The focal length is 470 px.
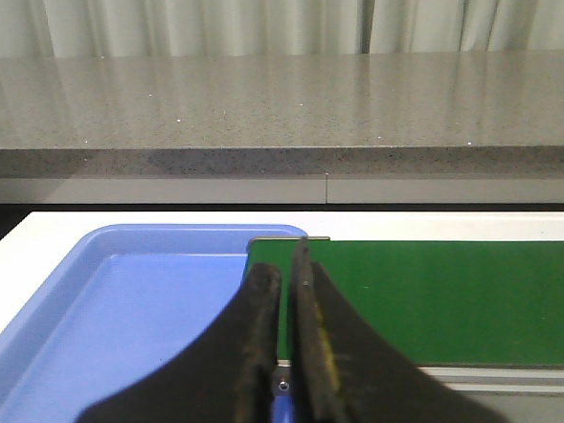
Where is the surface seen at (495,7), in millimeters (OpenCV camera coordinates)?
(486, -465, 1046)

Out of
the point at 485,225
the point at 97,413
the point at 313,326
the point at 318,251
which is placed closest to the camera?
the point at 97,413

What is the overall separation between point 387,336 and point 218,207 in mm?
360

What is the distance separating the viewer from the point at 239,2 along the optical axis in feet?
3.515

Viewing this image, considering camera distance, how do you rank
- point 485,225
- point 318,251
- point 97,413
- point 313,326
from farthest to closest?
point 485,225
point 318,251
point 313,326
point 97,413

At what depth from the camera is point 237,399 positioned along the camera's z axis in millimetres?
65

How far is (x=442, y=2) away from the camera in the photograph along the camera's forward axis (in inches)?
41.13

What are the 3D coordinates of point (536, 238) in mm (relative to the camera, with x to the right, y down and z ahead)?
(300, 32, 557)

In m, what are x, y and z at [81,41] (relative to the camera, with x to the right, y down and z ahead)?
(-0.490, -0.417, 1.145)

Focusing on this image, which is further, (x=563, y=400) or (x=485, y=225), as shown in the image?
(x=485, y=225)

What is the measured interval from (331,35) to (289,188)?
0.642 metres

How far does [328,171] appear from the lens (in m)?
0.608

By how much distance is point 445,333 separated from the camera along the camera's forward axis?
338 mm

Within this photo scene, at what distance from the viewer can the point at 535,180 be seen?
59.7cm

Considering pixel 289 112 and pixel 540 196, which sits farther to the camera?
pixel 289 112

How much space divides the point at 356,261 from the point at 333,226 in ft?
0.635

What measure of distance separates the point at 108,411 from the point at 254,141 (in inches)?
22.45

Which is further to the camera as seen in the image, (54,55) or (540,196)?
(54,55)

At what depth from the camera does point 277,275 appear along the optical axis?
4.41 inches

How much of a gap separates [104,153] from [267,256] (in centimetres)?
30.8

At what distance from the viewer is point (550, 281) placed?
1.252 feet

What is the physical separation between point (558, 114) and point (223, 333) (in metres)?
0.738

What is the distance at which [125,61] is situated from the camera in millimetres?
1118
